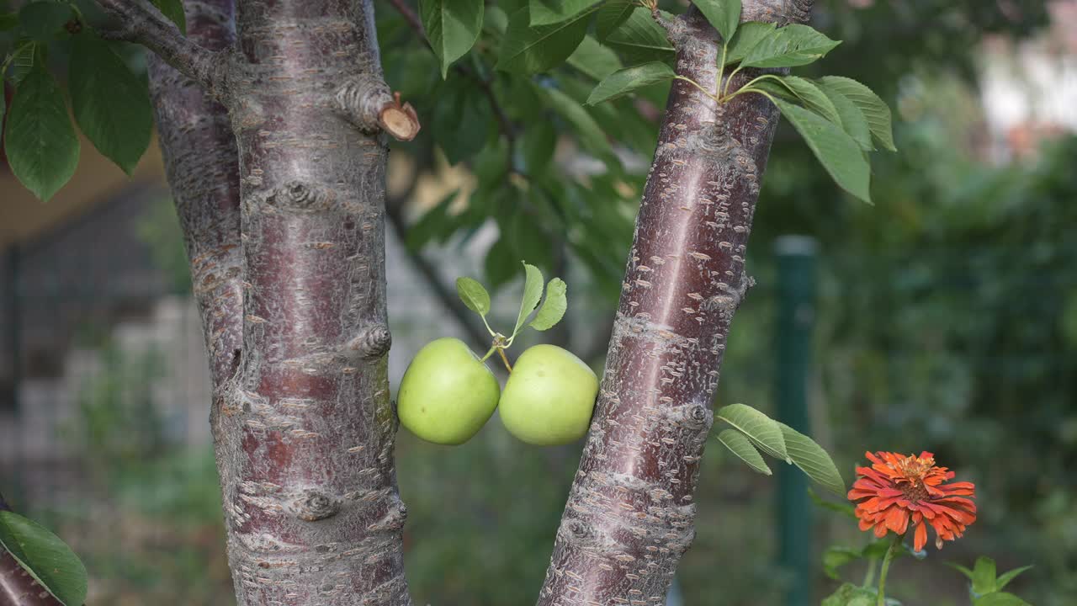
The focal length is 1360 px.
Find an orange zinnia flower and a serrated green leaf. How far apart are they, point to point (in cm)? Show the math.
Orange zinnia flower: at (911, 497), depth ≈ 89.1 cm
Serrated green leaf: at (108, 102), depth ≈ 94.2 cm
Gap across the image ≈ 60.3 cm
Depth gap = 94.2 - 89.1 = 5.1 cm
Distance = √(gap across the image² + depth gap²) = √(60.3² + 5.1²) = 60.5 cm
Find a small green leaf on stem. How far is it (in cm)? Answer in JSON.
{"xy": [831, 149], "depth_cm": 77.8}
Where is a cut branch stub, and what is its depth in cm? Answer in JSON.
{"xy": [377, 108], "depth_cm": 81.6}
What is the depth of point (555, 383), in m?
0.870
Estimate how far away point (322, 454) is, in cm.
84.4
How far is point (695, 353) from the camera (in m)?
0.851
